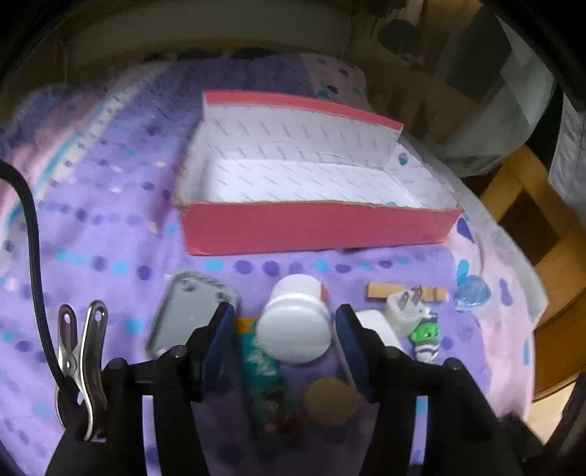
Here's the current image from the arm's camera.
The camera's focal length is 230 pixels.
closer to camera: the open red box or the grey tin? -> the grey tin
Hey, how wide's the white bottle? [m] -> roughly 0.040m
Where along the depth axis is the white bottle, counting from the camera? [m] -> roughly 0.114m
i need the depth for the green packet
[m] -> roughly 0.118m
